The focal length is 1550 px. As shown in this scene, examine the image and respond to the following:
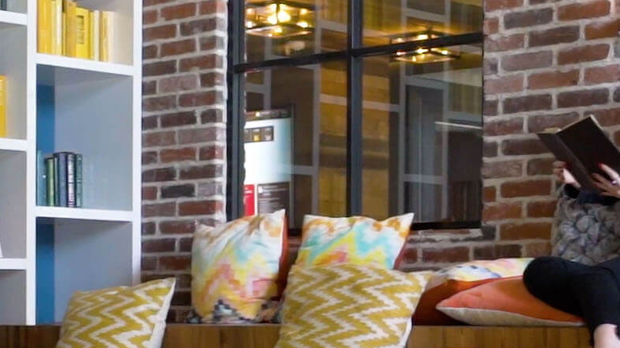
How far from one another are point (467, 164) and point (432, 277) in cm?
85

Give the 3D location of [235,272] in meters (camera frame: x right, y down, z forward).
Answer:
(-0.26, 0.34, 5.44)

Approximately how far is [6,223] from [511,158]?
197 cm

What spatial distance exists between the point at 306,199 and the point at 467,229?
82 centimetres

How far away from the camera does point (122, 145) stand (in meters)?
6.36

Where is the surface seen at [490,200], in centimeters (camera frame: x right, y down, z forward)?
(61, 9, 525)

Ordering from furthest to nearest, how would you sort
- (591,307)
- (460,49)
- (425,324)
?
(460,49)
(425,324)
(591,307)

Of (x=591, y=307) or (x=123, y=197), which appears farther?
(x=123, y=197)

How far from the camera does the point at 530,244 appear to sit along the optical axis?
5118mm

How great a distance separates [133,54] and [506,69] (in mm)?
1778

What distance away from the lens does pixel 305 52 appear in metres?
6.03

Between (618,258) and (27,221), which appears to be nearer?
(618,258)

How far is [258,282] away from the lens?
17.8ft

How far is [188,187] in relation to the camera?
6222mm

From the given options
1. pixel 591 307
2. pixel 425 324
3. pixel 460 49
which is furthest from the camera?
pixel 460 49

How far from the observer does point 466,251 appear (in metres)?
5.35

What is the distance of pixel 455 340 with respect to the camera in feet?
14.5

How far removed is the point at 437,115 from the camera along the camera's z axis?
5585 mm

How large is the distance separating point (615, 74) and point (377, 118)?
3.67 feet

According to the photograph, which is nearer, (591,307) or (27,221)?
(591,307)

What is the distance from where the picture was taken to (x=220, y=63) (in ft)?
20.3

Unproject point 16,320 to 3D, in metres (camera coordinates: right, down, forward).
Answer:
(-1.11, 0.56, 5.98)

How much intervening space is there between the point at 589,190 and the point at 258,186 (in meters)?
1.99
